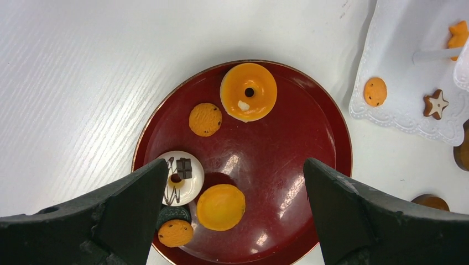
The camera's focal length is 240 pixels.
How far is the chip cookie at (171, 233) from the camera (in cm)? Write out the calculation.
Actual span: about 4.3 cm
Opposite edges: (158, 233), (193, 233)
Apparent span = 193 - 158 = 35 px
Depth = focal length * actual span / apparent span = 240 * 4.3 / 35 = 29.5 cm
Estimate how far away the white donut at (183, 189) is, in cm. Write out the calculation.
Actual span: about 6.4 cm
Opposite edges: (178, 150), (185, 204)
Apparent span = sqrt((185 - 178)^2 + (204 - 150)^2) = 54 px
Depth = focal length * actual span / apparent span = 240 * 6.4 / 54 = 28.4 cm
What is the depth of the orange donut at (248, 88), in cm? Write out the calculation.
Actual span: about 6.9 cm
Opposite edges: (248, 63), (248, 121)
Apparent span = 121 - 63 = 58 px
Depth = focal length * actual span / apparent span = 240 * 6.9 / 58 = 28.6 cm
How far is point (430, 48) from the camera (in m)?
0.380
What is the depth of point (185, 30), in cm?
28.6
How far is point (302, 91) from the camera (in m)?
0.335
